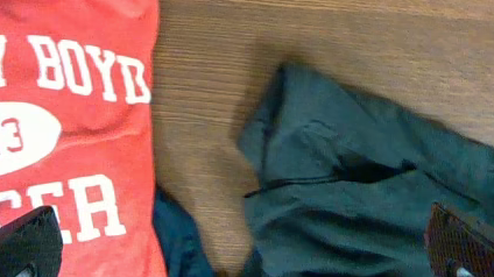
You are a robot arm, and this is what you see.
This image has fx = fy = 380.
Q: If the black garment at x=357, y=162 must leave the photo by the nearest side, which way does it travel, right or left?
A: Right
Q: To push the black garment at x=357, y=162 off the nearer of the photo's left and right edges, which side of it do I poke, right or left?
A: Left
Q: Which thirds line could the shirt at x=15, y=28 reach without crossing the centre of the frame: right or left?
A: Left
